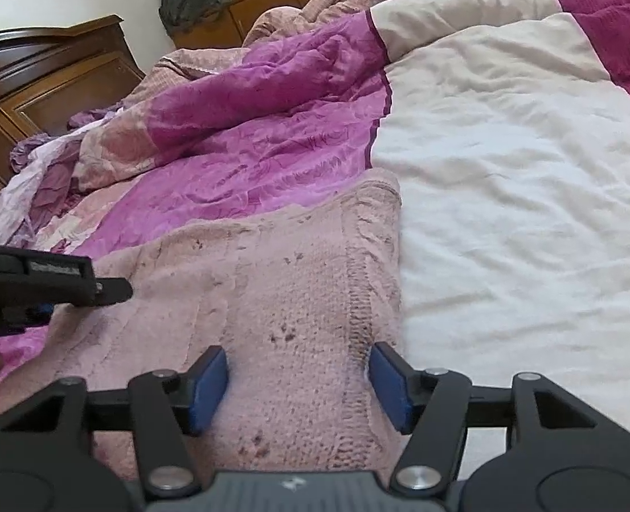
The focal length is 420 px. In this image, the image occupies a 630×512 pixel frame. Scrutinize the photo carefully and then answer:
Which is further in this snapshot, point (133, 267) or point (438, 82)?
point (438, 82)

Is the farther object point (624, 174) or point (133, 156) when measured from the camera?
point (133, 156)

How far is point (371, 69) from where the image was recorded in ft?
1.849

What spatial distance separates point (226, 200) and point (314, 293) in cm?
27.5

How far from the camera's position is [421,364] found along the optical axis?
19.1 cm

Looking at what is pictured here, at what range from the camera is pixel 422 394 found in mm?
96

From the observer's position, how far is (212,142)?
60.4cm

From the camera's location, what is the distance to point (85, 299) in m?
0.204

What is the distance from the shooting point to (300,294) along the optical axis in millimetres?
176

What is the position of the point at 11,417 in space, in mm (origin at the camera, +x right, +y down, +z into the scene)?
(-61, 33, 65)

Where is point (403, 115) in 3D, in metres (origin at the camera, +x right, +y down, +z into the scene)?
(0.094, -0.147, 0.425)

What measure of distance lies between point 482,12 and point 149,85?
28.92 inches

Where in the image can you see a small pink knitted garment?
[255, 290]

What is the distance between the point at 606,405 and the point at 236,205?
366mm

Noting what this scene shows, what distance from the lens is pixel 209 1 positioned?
78.97 inches

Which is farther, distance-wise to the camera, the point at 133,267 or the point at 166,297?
the point at 133,267

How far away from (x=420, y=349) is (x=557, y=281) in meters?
0.083

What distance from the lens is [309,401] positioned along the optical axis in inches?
5.25
